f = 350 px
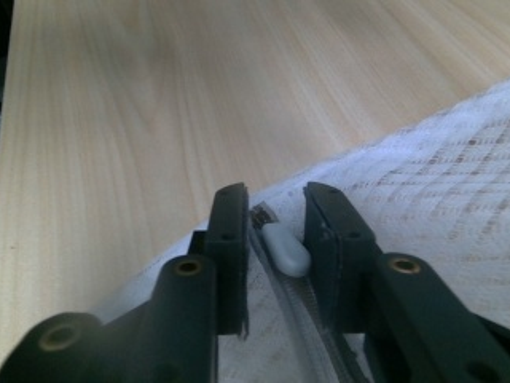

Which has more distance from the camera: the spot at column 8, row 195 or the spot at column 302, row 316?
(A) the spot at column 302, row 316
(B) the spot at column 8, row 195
(B) the spot at column 8, row 195
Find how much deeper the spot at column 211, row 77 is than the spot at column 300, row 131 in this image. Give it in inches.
0.9 inches
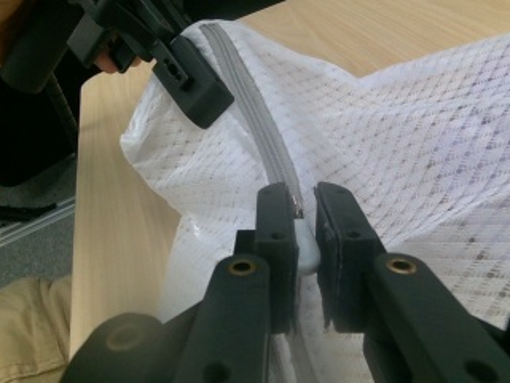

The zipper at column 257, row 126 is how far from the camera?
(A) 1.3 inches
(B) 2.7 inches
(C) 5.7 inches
(C) 5.7 inches
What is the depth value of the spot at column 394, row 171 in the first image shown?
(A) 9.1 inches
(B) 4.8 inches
(B) 4.8 inches
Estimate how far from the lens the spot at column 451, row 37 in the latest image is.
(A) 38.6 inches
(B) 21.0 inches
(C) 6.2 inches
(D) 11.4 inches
(D) 11.4 inches
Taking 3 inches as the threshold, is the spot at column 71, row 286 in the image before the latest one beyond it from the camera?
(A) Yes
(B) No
(A) Yes
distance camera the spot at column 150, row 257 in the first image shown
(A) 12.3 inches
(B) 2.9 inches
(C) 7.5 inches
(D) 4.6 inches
(D) 4.6 inches
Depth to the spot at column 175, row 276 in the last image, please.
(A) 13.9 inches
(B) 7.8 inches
(B) 7.8 inches
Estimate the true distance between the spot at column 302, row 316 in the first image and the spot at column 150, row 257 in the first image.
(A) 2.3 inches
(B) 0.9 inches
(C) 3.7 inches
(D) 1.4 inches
(A) 2.3 inches
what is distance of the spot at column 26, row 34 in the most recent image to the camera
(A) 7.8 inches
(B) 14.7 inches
(A) 7.8 inches
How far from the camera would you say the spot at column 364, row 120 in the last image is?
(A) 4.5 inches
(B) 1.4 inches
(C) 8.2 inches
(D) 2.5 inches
(C) 8.2 inches
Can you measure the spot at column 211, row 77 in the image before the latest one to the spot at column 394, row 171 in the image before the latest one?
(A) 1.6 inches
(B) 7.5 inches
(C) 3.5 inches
(C) 3.5 inches
